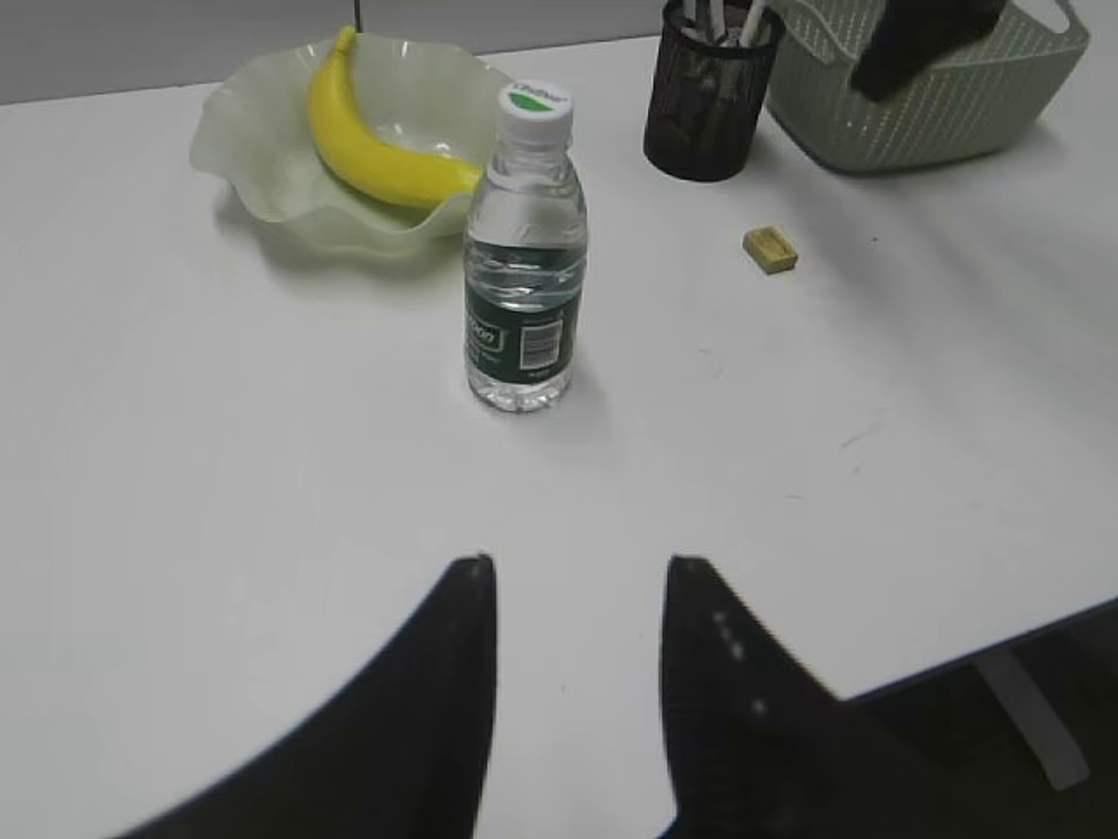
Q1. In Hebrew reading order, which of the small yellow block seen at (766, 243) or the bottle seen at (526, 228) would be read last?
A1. the bottle

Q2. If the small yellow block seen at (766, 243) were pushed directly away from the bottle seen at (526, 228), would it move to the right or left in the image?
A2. right

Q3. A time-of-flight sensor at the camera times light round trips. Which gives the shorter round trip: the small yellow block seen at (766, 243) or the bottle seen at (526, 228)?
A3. the bottle

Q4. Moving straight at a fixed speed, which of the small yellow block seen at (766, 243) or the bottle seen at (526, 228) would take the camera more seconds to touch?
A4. the small yellow block

